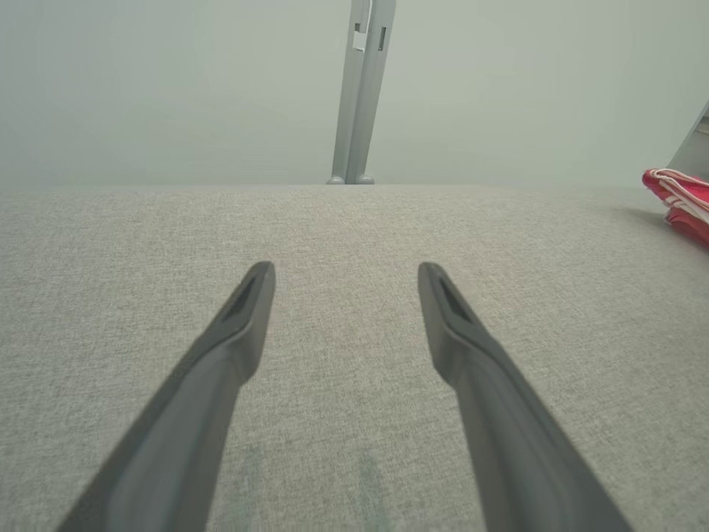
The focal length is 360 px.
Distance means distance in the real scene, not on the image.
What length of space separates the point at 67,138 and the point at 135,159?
0.318ft

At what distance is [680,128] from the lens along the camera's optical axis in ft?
3.15

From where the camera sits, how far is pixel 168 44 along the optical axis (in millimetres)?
481

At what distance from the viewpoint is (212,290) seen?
214mm

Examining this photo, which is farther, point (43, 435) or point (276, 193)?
point (276, 193)

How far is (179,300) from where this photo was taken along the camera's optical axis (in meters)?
0.20

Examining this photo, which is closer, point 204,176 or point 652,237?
point 652,237

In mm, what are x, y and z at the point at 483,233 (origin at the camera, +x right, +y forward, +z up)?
(114, 323, 29)

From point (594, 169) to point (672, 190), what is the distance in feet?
2.09

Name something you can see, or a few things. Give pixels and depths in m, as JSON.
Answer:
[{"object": "grey upright post", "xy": [362, 89], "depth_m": 0.626}]

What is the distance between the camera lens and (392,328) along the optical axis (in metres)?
0.21

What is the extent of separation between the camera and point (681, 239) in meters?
0.40

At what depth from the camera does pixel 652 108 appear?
2.900 feet

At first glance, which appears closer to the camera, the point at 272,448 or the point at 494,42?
the point at 272,448

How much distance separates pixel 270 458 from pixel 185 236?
0.566 ft

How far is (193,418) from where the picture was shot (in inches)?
2.44

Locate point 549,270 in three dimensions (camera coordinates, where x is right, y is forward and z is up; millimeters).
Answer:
(153, 288, -3)

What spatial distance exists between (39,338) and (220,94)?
490mm
